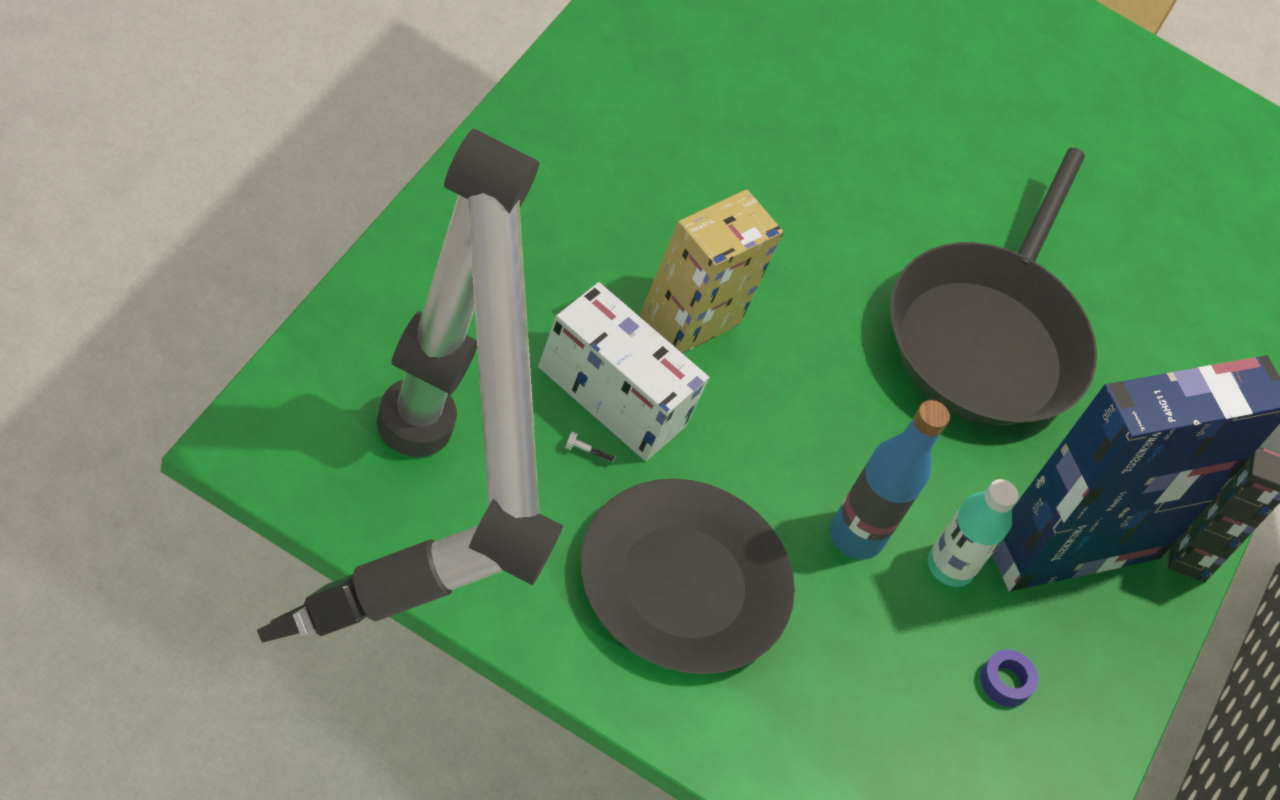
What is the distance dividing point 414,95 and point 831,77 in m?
1.051

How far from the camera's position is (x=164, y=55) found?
338.0cm

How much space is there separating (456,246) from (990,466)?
701 mm

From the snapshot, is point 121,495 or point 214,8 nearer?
point 121,495

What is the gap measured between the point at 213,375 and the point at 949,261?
3.799 feet

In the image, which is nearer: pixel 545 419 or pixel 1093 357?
pixel 545 419

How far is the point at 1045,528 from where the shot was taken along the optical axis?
215.9 centimetres

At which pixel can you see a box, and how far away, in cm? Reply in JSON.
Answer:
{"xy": [711, 271], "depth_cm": 218.1}

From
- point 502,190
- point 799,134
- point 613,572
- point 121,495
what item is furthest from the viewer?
point 121,495

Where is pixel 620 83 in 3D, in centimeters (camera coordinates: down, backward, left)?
(-36.6, -250.5, 2.3)

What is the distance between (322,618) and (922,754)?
2.025ft

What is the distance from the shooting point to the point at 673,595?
84.24 inches

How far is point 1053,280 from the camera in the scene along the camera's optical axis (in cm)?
243.9

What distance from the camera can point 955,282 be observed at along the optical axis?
8.050 feet

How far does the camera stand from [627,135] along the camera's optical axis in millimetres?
2464

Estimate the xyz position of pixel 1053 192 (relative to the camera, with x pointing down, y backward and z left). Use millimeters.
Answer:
(-238, -2488, -475)

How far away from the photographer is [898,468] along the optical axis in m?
2.096

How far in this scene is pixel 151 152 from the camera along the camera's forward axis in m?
3.271
